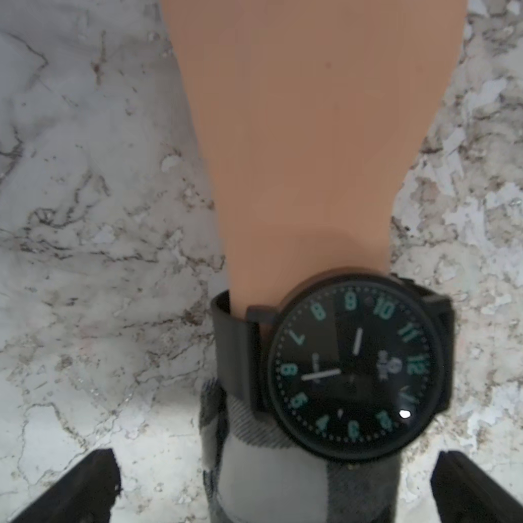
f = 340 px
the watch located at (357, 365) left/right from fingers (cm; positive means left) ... -2.1
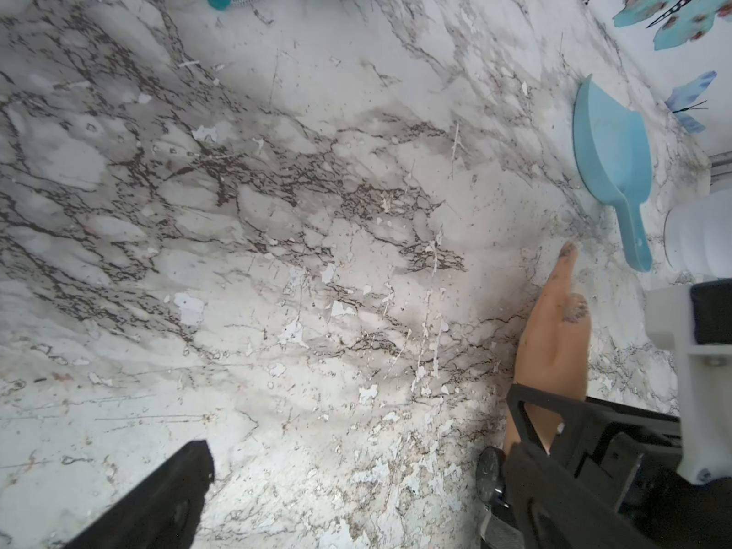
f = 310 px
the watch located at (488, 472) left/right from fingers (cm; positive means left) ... -10.8
